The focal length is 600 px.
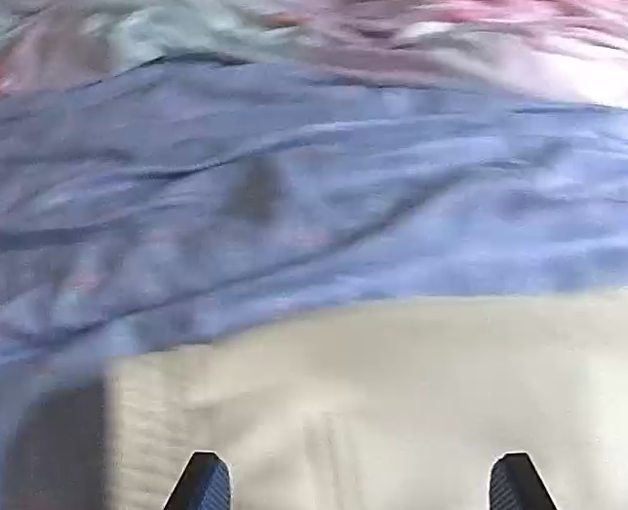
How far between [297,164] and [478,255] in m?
0.157

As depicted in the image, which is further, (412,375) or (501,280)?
(501,280)

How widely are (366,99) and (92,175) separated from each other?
10.18 inches

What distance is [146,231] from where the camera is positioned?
411 mm

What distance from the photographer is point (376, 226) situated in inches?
16.47

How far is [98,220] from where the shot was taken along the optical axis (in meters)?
0.425

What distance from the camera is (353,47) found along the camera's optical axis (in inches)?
23.05

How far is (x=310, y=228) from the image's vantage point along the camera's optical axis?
415 millimetres

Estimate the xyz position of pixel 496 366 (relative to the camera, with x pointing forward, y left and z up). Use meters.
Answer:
(0.369, -0.118, -0.071)

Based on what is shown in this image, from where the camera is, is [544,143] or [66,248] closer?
[66,248]

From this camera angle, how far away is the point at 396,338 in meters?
0.364

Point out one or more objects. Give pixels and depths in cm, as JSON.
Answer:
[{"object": "blue bedsheet", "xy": [172, 199], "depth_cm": 44.2}]

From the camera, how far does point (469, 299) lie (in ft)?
1.267

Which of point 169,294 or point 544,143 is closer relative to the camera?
point 169,294

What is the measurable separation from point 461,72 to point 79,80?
0.390 metres

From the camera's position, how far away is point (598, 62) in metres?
0.593

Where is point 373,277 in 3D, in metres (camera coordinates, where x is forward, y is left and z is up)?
(0.421, -0.042, -0.016)

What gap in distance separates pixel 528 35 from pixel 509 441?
17.14 inches
